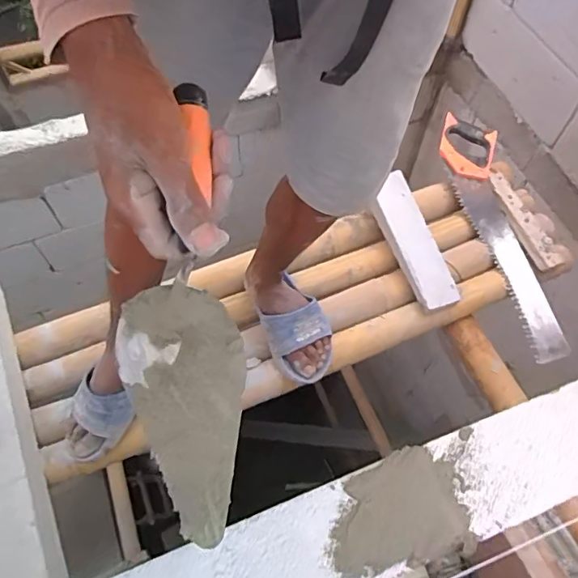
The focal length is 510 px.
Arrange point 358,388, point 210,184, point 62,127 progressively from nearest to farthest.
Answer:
point 210,184, point 62,127, point 358,388

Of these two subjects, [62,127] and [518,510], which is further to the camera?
[62,127]

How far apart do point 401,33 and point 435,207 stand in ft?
2.39

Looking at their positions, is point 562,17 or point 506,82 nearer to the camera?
point 562,17

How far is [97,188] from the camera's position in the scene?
1481 mm

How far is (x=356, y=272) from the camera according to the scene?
102.3 cm

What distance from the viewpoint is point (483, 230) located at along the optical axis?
1032 mm

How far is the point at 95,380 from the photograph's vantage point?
2.724ft

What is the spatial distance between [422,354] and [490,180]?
164.1 centimetres

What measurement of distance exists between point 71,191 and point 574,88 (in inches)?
52.39

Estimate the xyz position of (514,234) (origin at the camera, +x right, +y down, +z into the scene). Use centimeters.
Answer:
(44.8, -10.9, 101.3)

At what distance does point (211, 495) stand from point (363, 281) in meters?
0.75

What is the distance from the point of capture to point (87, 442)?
0.83 meters

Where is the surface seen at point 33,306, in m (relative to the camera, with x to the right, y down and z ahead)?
(-0.914, 0.062, 1.823)

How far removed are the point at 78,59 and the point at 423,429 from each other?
2434 millimetres

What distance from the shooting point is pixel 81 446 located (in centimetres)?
82.9

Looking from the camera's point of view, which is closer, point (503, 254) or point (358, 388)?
point (503, 254)

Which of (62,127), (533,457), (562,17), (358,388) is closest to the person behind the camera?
(533,457)

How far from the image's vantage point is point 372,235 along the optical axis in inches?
41.41

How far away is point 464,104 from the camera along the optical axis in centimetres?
154.2

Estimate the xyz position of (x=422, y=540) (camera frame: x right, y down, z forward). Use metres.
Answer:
(0.094, 0.178, 0.361)

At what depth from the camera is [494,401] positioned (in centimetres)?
96.9

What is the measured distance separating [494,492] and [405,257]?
2.101 ft
